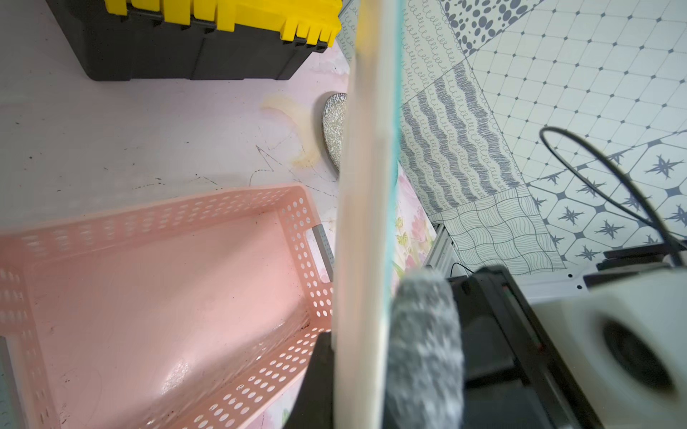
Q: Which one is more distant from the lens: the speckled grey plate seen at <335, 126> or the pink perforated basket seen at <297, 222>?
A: The speckled grey plate lies farther out.
